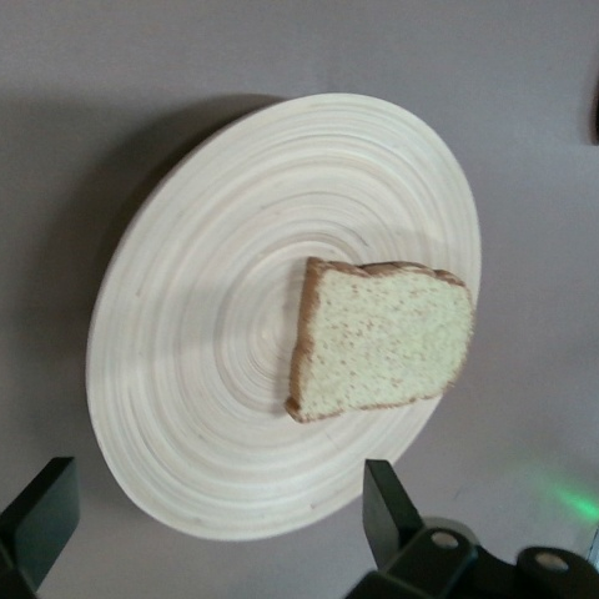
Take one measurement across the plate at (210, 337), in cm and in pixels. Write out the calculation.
Actual span ≈ 29.0 cm
Edges: (196, 535), (364, 97)
Span in the image = √((364 − 196)² + (535 − 97)²) = 469 px
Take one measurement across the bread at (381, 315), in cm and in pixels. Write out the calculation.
Actual span ≈ 11.2 cm
Edges: (377, 408), (384, 263)
Span in the image = √((384 − 377)² + (408 − 263)²) = 145 px
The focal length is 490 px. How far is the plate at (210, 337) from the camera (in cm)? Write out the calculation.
Depth = focal length × actual span ÷ span in the image = 490 × 29.0 ÷ 469 = 30.3 cm
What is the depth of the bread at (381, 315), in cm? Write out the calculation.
Depth = focal length × actual span ÷ span in the image = 490 × 11.2 ÷ 145 = 37.8 cm
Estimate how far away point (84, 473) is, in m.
0.311
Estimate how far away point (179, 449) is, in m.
0.306
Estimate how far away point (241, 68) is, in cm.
27.5
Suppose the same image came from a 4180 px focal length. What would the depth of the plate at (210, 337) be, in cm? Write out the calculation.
Depth = focal length × actual span ÷ span in the image = 4180 × 29.0 ÷ 469 = 258.5 cm
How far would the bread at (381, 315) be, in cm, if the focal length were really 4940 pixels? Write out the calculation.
Depth = focal length × actual span ÷ span in the image = 4940 × 11.2 ÷ 145 = 381.6 cm
